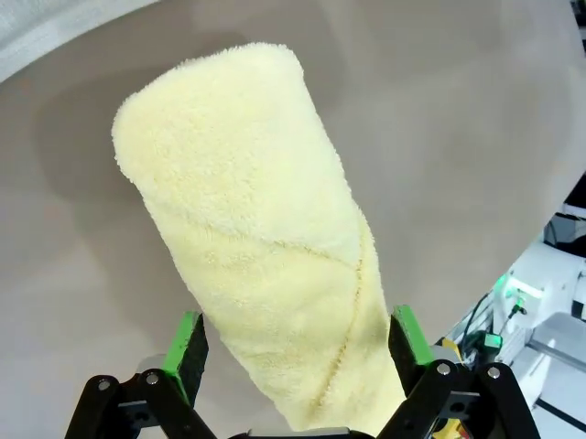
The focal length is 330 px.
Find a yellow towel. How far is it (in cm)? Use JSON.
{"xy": [266, 248], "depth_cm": 11.6}
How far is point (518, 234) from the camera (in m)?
0.31
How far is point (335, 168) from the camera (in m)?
0.13
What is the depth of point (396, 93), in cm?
20.6
